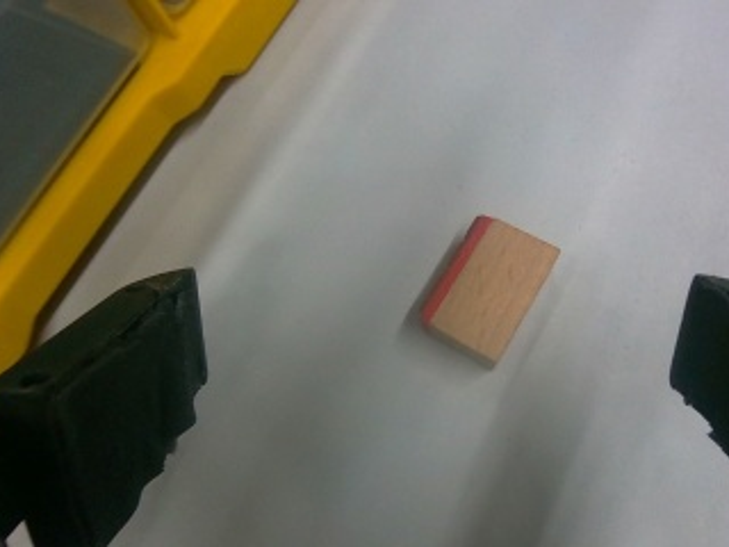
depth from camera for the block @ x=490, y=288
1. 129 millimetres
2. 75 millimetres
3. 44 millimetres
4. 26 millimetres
1
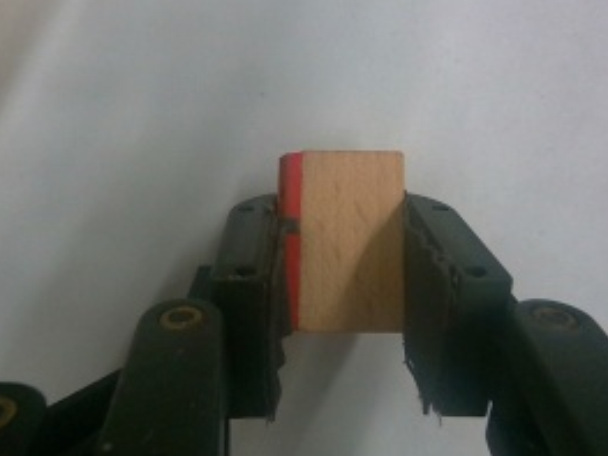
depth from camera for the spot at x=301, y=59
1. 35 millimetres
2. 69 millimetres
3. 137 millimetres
3
